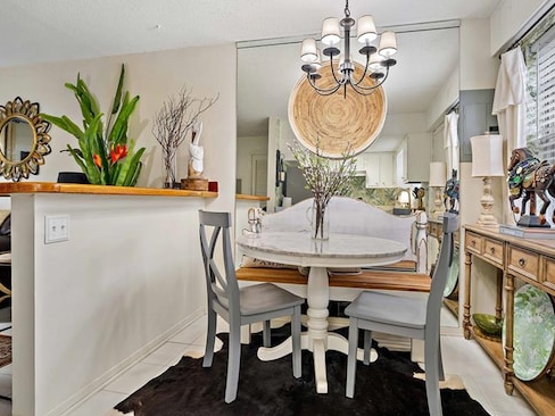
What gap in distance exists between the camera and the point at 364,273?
8.54 feet

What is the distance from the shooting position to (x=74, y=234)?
1.73 metres

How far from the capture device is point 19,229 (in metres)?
1.51

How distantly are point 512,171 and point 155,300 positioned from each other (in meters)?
2.44

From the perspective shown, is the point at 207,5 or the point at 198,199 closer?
the point at 207,5

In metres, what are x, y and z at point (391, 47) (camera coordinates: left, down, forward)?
(-0.70, -0.98, 2.11)

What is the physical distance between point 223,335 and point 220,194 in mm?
1294

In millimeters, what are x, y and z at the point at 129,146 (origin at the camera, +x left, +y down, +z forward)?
(1356, -568, 3234)

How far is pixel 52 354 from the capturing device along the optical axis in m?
1.61

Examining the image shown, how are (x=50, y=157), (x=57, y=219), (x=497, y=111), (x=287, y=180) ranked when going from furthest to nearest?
(x=50, y=157)
(x=287, y=180)
(x=497, y=111)
(x=57, y=219)

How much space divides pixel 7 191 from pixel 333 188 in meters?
1.65

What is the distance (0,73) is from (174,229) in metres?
3.34

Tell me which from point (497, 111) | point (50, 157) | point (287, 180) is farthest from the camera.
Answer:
point (50, 157)

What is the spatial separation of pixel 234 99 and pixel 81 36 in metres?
1.48

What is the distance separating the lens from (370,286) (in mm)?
2271

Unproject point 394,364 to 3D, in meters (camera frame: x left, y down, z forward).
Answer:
(-0.74, 0.98, 2.18)

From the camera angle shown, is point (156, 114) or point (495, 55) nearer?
point (495, 55)

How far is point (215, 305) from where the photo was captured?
78.0 inches

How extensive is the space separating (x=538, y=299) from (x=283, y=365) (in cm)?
149

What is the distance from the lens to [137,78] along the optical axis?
3593mm

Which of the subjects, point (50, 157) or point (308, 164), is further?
point (50, 157)

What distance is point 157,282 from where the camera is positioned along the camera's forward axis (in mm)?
2473

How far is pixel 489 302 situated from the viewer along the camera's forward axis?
8.59 ft
